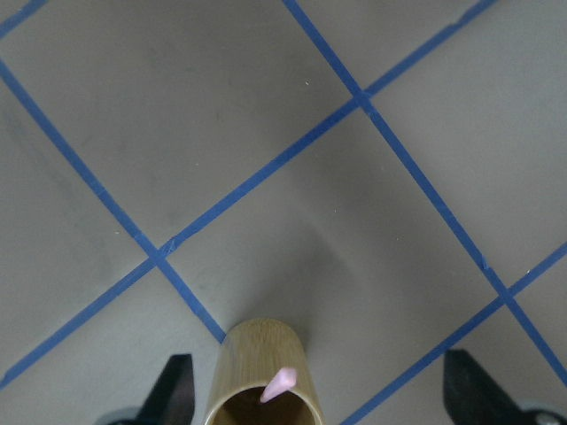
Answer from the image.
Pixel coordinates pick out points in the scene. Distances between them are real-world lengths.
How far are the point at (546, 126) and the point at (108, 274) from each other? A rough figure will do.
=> ~43 cm
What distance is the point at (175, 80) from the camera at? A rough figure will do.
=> ~37 cm
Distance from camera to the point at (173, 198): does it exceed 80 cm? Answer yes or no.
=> no
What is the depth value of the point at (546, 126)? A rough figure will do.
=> ~39 cm
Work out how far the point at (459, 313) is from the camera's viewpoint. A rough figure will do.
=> ~40 cm
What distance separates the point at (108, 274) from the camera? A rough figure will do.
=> ~37 cm
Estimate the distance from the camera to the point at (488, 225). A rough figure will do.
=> ~39 cm
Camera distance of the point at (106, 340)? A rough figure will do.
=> ~38 cm
